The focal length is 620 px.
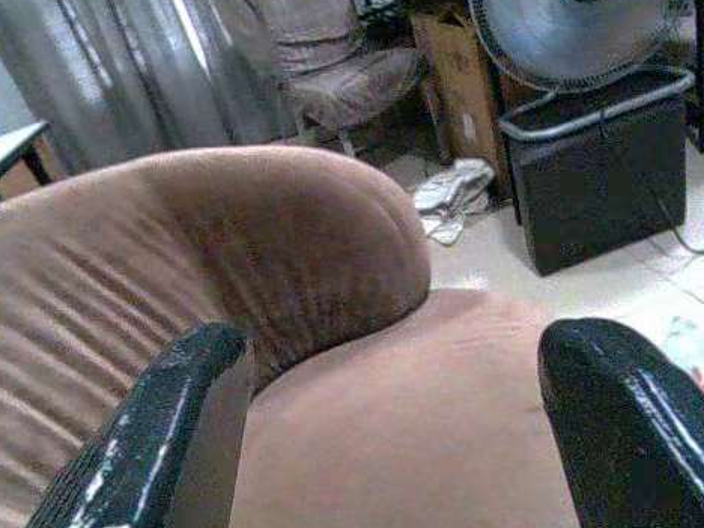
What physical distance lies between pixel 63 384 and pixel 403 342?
42.8 centimetres

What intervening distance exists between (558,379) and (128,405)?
6.3 cm

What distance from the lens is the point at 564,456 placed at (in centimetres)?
9.6

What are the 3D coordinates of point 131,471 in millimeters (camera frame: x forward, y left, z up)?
(62, 23, -21)

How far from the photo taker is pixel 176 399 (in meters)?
0.072

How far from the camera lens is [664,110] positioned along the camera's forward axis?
4.471 feet

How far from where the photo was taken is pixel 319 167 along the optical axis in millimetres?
863

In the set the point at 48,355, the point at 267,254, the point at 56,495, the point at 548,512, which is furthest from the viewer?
the point at 267,254

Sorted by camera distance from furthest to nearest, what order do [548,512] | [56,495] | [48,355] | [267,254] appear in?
1. [267,254]
2. [48,355]
3. [548,512]
4. [56,495]

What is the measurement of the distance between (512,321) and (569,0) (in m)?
0.817

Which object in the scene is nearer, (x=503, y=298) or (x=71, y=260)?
(x=71, y=260)

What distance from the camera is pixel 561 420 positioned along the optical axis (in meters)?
0.096

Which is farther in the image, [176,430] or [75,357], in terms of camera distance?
[75,357]

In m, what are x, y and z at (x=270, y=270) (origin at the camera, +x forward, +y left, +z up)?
(0.852, 0.114, -0.009)

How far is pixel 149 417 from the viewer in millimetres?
69

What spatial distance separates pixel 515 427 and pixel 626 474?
1.956 ft

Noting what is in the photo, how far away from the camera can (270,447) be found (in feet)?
2.443

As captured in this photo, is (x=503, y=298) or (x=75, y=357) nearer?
(x=75, y=357)

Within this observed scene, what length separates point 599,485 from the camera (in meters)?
0.083

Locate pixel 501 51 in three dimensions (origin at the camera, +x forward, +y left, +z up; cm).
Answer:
(138.3, -32.9, 46.7)

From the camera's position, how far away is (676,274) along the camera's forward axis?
53.24 inches

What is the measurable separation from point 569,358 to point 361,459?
23.91 inches

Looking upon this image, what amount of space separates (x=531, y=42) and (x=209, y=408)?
1.420 meters
